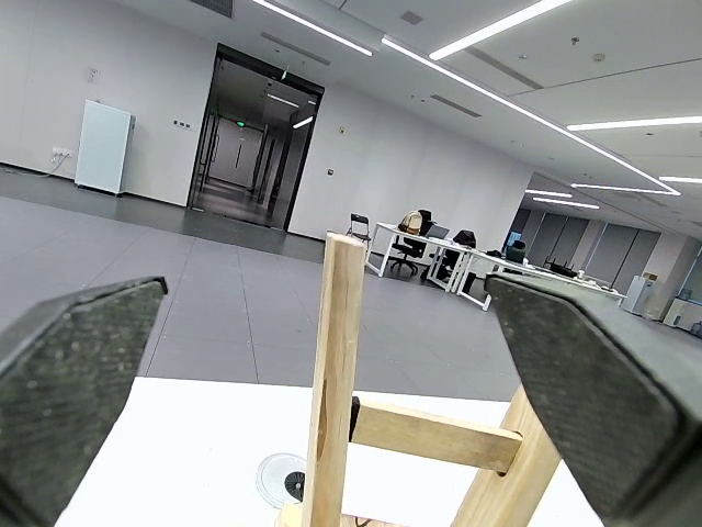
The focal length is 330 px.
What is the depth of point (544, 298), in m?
0.074
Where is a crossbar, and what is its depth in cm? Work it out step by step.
Pixel: (434, 433)
Opposite edges: (358, 420), (514, 454)
Apparent size = √((514 − 358)² + (454 − 420)²) = 160 px
True size ≈ 10.6 cm
Depth = focal length × true size / apparent size = 330 × 10.6 / 160 = 21.9 cm
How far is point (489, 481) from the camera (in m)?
0.229
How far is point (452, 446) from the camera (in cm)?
21.4
